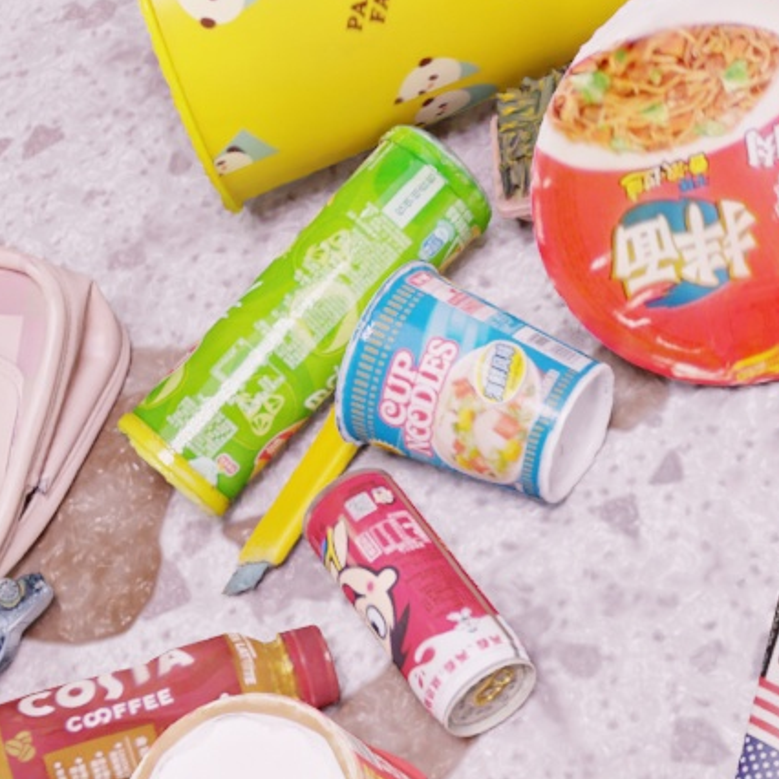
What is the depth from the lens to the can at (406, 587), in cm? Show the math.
Opposite edges: (328, 488), (507, 719)
Real span across the line of sight ≈ 13.8 cm
Apparent span = √((507 − 328)² + (719 − 488)²) = 292 px
Focal length ≈ 1680 px
Distance from the camera = focal length × real span ÷ apparent span = 1680 × 13.8 ÷ 292 = 79.4 cm
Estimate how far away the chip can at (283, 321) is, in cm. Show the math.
Opposite edges: (456, 158), (162, 477)
Real span across the line of sight ≈ 22.2 cm
Apparent span = √((456 − 162)² + (477 − 158)²) = 434 px
Distance from the camera = focal length × real span ÷ apparent span = 1680 × 22.2 ÷ 434 = 85.9 cm
